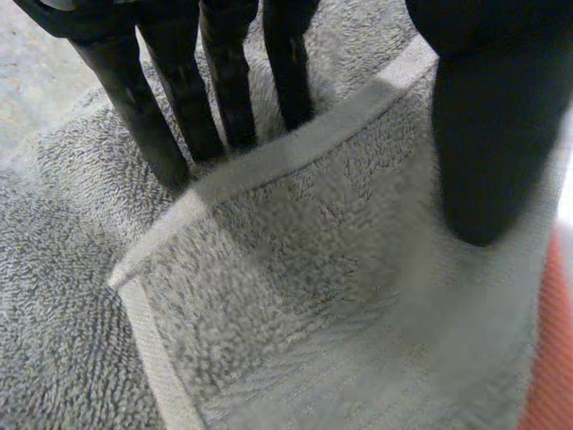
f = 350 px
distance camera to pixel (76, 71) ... 18.1 inches
